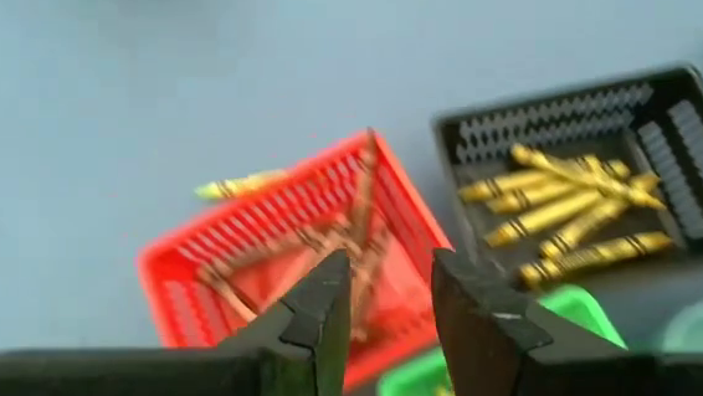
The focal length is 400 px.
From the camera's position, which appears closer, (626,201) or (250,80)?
(626,201)

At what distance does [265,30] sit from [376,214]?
7.37 inches

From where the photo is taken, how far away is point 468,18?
320 millimetres

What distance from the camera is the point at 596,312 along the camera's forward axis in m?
0.189

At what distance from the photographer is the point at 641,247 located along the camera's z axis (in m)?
0.242

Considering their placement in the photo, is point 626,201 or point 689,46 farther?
point 689,46

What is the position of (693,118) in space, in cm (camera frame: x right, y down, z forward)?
(19.6, -4.6, 23.0)

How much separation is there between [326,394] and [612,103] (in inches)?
10.17

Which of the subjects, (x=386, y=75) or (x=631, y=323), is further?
(x=386, y=75)

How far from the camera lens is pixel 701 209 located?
9.14 inches

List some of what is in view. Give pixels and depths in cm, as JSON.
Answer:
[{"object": "black tray", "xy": [580, 165], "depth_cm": 26.3}, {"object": "red tray", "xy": [281, 262], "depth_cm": 26.9}]

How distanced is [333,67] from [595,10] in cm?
20.6

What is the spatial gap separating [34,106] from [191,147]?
15.3 cm

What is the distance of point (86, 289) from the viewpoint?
0.282 metres

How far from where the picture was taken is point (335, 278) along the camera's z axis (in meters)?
0.083

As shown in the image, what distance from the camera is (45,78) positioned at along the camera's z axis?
1.142ft

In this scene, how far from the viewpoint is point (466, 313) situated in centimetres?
8.2

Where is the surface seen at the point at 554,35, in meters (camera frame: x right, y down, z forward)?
(0.154, -0.124, 0.307)
